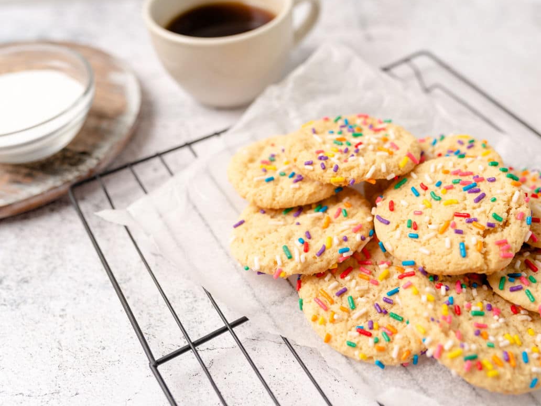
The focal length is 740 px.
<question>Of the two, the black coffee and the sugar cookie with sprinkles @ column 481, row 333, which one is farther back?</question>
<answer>black coffee</answer>
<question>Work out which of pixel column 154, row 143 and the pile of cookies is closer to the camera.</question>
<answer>pile of cookies</answer>
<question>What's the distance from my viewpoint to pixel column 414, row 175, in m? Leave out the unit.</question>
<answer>0.354</answer>
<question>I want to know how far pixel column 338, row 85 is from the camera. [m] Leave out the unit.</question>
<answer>0.457</answer>
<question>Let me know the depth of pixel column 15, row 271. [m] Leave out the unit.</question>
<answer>0.378</answer>
